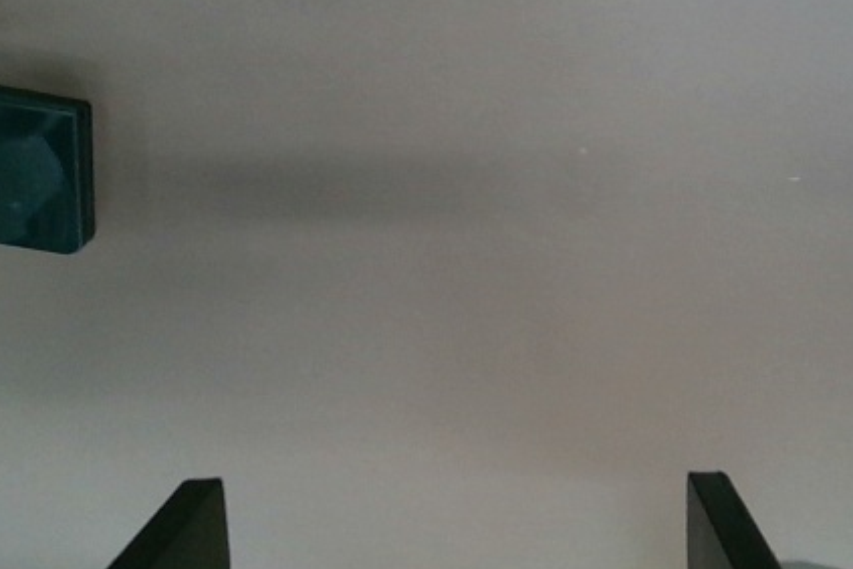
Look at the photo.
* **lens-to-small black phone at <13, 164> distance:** 39.5 cm
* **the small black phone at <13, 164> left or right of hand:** Left
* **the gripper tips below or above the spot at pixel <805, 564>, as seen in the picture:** Above
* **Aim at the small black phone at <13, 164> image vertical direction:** Up
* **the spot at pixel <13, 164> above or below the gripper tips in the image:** Above
